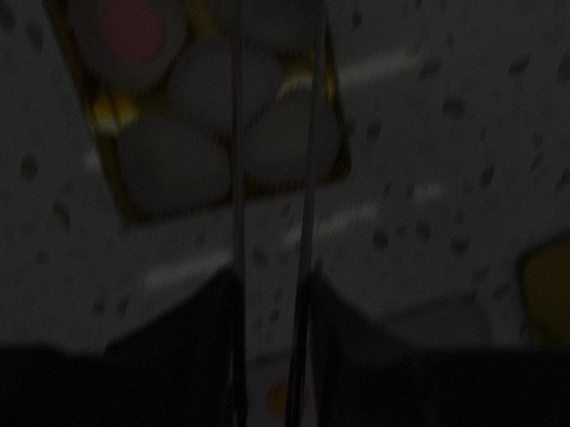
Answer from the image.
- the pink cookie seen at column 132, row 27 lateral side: left
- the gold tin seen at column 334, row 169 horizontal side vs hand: right
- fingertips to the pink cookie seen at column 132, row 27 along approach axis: 19 cm
